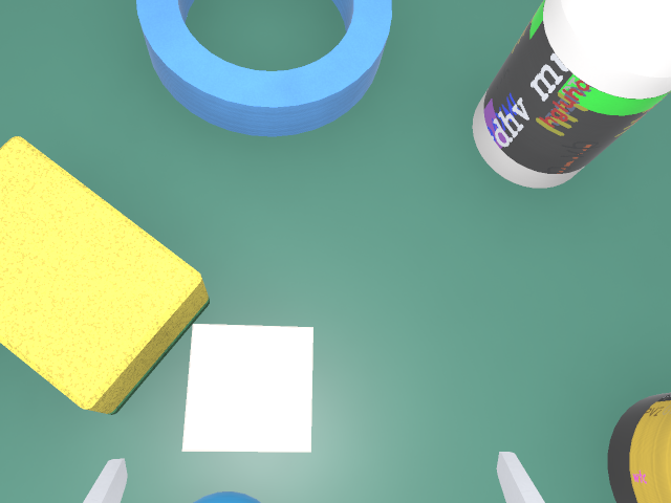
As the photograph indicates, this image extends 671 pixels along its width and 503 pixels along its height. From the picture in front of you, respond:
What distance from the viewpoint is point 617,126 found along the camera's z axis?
0.715ft

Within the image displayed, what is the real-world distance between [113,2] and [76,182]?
114mm

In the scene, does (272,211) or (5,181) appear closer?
(5,181)

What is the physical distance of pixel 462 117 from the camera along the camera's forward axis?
27.6 cm

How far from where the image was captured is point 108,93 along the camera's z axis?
0.258m

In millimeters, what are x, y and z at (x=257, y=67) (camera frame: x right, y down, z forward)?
(-36, -85, 272)

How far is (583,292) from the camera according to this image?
255mm

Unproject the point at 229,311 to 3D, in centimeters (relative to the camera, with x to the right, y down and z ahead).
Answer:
(-4.2, 2.4, 23.5)

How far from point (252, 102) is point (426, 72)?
0.092 meters

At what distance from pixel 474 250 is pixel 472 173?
0.122 feet

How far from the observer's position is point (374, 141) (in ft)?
0.875

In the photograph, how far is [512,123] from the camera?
0.240 meters

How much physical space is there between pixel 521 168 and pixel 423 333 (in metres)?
0.085

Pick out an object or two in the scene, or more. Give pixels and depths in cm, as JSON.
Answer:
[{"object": "sponge", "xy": [85, 284], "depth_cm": 19.5}, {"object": "block", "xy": [250, 389], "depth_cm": 18.8}, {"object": "bottle", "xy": [574, 87], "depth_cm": 20.4}]

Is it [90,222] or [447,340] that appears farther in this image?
[447,340]

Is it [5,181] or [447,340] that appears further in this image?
[447,340]

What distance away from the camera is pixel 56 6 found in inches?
10.59

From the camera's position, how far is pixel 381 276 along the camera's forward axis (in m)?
0.247
